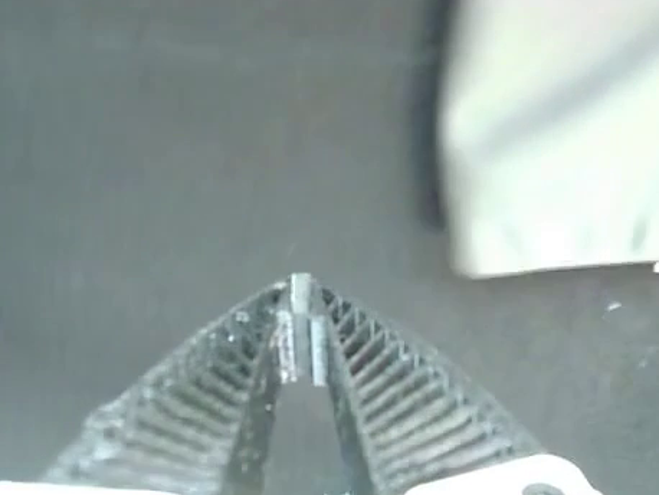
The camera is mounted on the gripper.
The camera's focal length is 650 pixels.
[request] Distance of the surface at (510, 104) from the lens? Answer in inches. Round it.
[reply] 9 inches
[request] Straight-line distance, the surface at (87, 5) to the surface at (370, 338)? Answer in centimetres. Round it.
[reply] 18 centimetres
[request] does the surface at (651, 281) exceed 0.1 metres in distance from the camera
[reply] yep
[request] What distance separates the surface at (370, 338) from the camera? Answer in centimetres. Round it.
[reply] 11 centimetres
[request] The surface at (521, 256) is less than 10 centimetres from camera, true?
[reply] nope
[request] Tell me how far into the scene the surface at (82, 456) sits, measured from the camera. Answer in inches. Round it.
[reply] 3 inches
